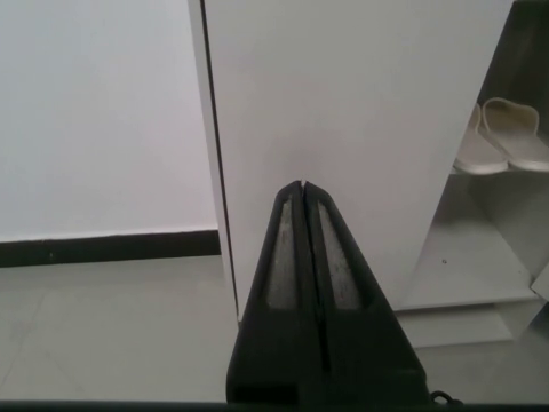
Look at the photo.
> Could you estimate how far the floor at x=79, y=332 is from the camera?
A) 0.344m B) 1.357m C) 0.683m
C
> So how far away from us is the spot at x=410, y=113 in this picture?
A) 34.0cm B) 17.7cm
A
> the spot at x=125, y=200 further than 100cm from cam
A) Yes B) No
B
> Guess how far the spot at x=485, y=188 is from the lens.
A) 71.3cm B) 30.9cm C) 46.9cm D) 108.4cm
A
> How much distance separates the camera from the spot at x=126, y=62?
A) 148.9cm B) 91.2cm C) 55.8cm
C
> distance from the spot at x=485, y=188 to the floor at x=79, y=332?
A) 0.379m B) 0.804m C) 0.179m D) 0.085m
B
